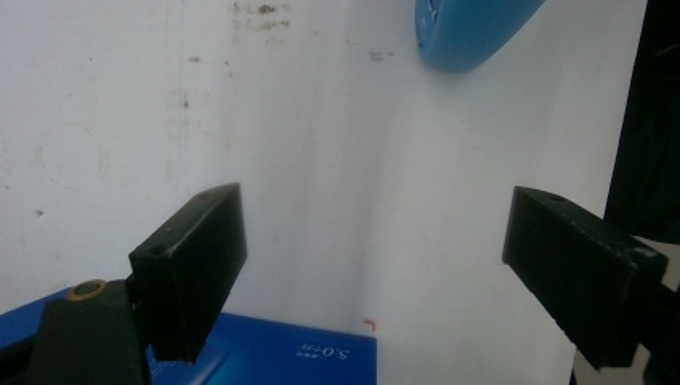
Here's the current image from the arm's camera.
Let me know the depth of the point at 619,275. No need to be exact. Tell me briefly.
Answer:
Roughly 6 centimetres from the viewpoint.
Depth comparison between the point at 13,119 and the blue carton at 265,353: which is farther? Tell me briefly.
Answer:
The point at 13,119.
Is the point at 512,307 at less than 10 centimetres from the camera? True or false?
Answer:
False
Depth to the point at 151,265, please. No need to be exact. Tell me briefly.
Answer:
About 7 centimetres from the camera.
